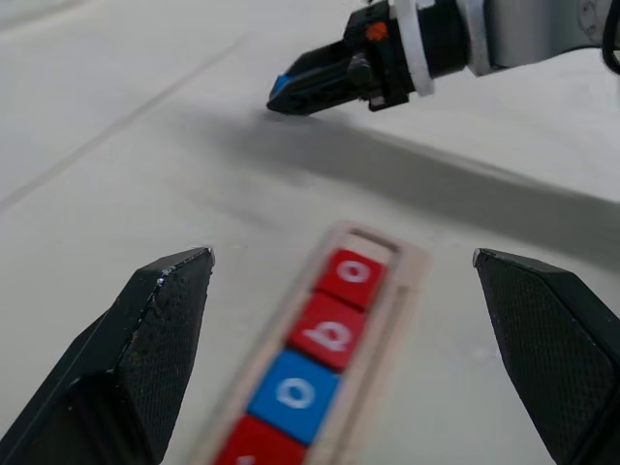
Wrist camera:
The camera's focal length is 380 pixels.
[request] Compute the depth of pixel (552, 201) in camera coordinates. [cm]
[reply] I'd estimate 26.8 cm.
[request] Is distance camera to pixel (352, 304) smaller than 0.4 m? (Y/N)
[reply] Y
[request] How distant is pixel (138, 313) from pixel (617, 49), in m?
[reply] Straight line: 0.266 m.
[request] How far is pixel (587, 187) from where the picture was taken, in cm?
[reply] Roughly 28.3 cm.
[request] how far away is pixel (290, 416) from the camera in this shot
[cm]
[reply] Estimated at 15.7 cm.
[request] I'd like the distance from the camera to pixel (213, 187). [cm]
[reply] Around 24.2 cm.
